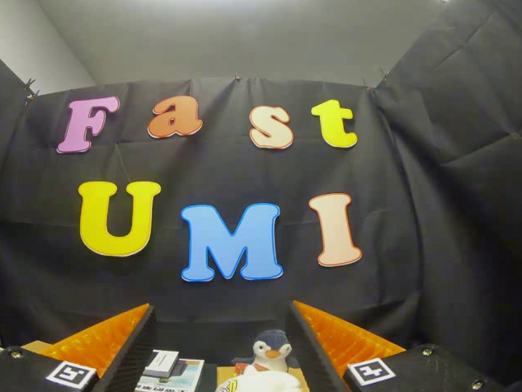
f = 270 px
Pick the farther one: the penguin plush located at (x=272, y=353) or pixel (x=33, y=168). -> Looks like pixel (x=33, y=168).
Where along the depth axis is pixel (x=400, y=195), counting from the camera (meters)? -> I'd estimate 0.949 m.
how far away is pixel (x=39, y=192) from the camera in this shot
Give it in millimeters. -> Its depth is about 844 mm.
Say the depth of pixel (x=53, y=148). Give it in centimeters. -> 91.6 cm or so.
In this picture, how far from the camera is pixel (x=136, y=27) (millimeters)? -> It's 1922 mm away.
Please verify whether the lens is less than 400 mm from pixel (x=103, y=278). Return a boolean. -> false
